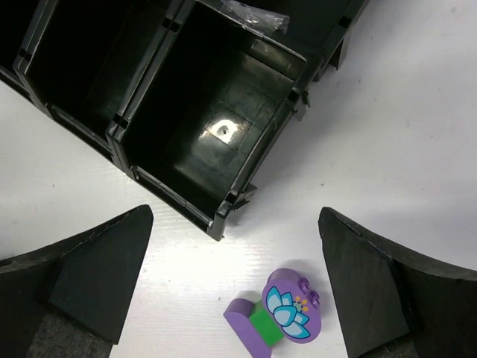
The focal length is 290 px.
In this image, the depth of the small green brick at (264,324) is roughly 27.2 centimeters.
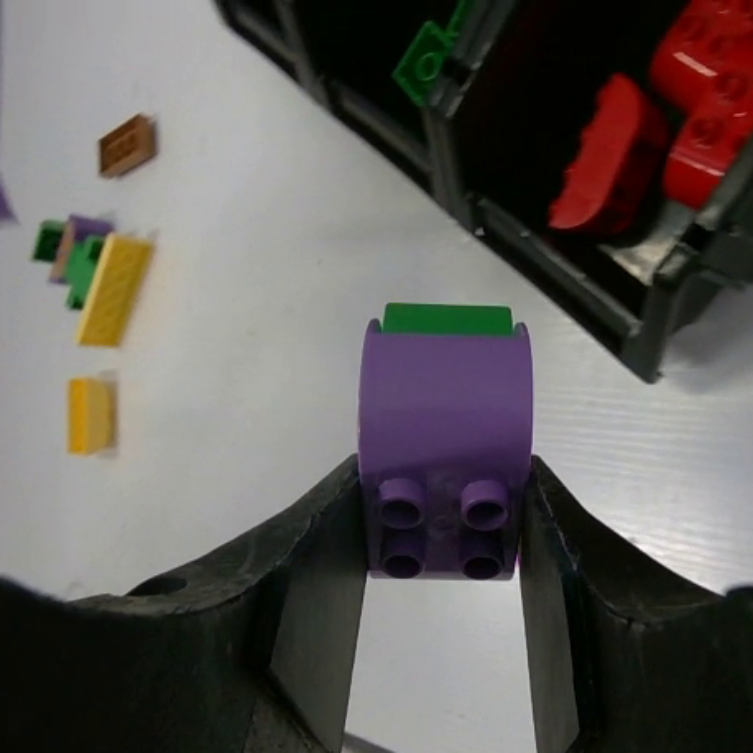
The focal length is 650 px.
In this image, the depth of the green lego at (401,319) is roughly 13.2 centimeters.
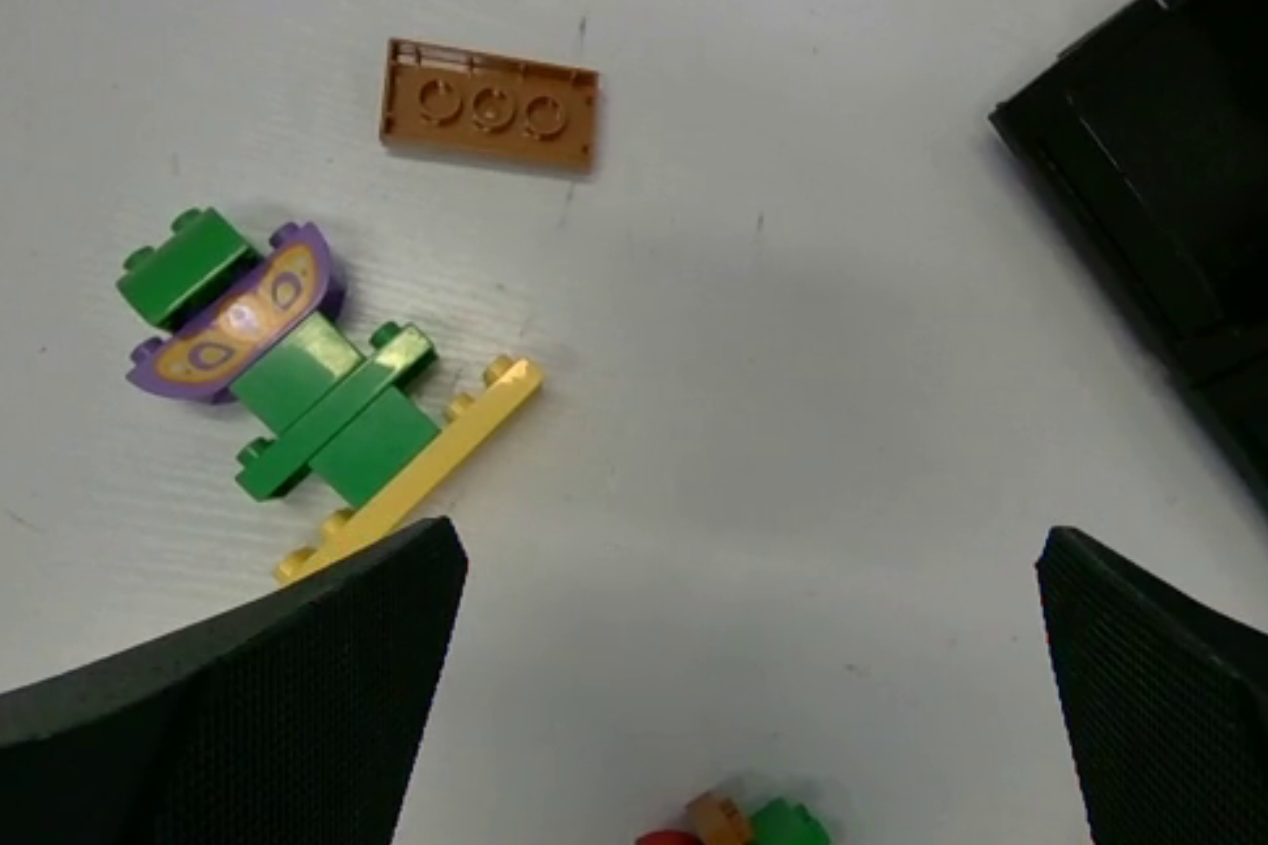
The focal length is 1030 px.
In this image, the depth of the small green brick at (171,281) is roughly 26.5 centimeters.
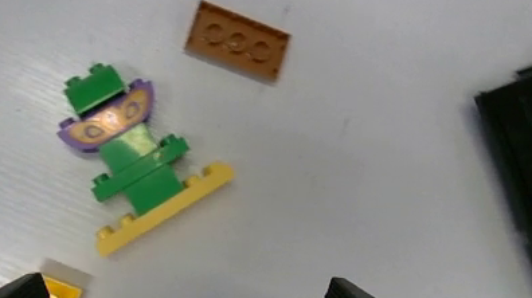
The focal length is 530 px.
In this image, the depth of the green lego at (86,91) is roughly 30.0 centimeters.
